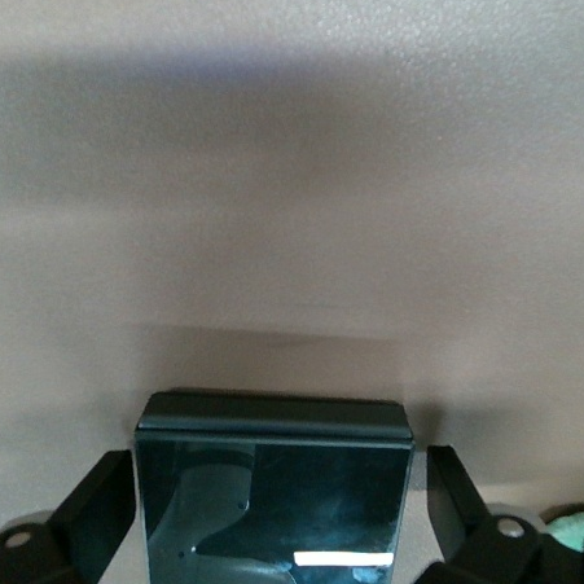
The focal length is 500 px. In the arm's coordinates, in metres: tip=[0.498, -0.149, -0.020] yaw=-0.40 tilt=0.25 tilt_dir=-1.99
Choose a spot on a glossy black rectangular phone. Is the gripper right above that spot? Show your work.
Glossy black rectangular phone: pixel (276, 501)
Spot straight below the gripper: (281, 457)
Gap right in the picture ≈ 0.000 m
Gap up in the picture ≈ 0.012 m, after correcting for the viewing angle (in raw pixels, the point is below the landing spot)
Picture right, in the arm's axes = (cos(yaw), sin(yaw)) = (cos(-0.40), sin(-0.40)) = (0.921, -0.389)
Picture up, in the arm's axes = (-sin(yaw), cos(yaw)) = (0.389, 0.921)
Move = gap right × picture right + gap up × picture up = 0.000 × (0.921, -0.389) + 0.012 × (0.389, 0.921) = (0.005, 0.011) m
Goal = tip + move = (0.498, -0.149) + (0.005, 0.011) = (0.503, -0.138) m
Length of the move = √(0.005² + 0.011²) = 0.012 m
Lined up (within 0.02 m)? 0.012 < 0.02, so yes
